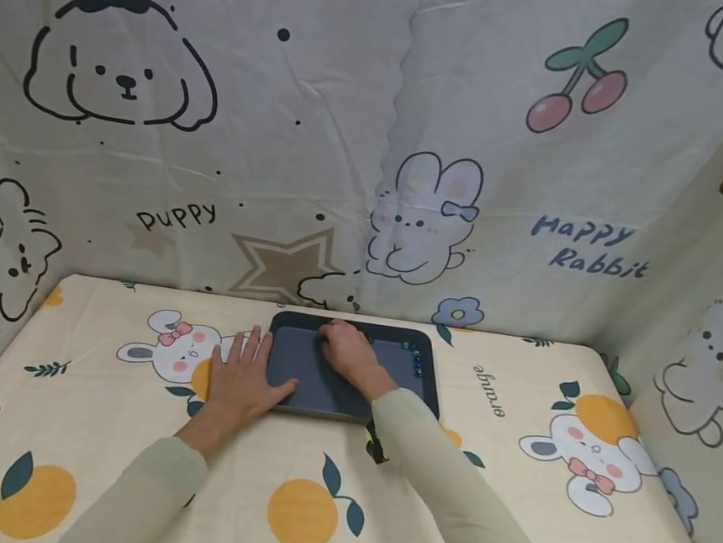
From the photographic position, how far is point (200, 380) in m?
0.604

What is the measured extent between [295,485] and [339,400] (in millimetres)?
146

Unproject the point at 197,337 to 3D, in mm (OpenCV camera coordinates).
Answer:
(-273, 123, 661)

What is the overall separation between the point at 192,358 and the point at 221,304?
0.440 feet

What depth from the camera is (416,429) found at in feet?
1.491

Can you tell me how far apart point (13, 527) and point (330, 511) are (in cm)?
36.8

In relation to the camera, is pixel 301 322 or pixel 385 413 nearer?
pixel 385 413

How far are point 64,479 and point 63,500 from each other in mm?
28

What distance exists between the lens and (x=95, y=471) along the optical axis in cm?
48.5

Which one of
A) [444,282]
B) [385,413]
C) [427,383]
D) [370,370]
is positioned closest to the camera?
[385,413]

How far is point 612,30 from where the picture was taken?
463 millimetres

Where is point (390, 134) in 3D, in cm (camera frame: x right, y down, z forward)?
(3.5, -19.5, 54.0)

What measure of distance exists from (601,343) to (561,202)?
358 mm

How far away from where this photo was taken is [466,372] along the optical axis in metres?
0.730

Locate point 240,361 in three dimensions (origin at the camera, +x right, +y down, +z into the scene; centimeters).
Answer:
(-17.8, 14.8, 59.2)

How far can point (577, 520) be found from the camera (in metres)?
0.586

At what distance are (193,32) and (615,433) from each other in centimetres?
84.5

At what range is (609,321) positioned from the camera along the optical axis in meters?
0.795

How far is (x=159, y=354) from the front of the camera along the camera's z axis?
62.2 cm

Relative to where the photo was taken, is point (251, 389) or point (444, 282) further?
point (444, 282)

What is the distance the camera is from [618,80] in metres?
0.518

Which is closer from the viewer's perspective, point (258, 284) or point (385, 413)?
point (385, 413)

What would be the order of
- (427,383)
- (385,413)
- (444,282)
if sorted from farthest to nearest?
1. (444,282)
2. (427,383)
3. (385,413)
